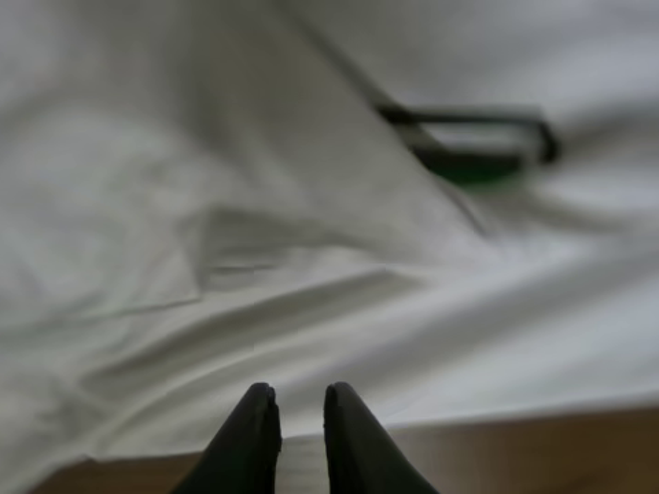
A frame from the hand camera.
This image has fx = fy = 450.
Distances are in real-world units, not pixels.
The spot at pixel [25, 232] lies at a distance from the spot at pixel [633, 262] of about 0.210 metres.
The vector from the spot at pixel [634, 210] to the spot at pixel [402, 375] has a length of 0.100 metres.
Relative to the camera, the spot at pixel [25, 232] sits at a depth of 0.139 metres.
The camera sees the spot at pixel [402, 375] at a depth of 0.170 metres.
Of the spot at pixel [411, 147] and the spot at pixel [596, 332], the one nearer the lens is the spot at pixel [411, 147].
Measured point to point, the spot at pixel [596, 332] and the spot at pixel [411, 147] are 0.102 metres apart.
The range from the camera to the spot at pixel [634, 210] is 0.160 metres.
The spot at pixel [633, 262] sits 0.165 metres from the camera.
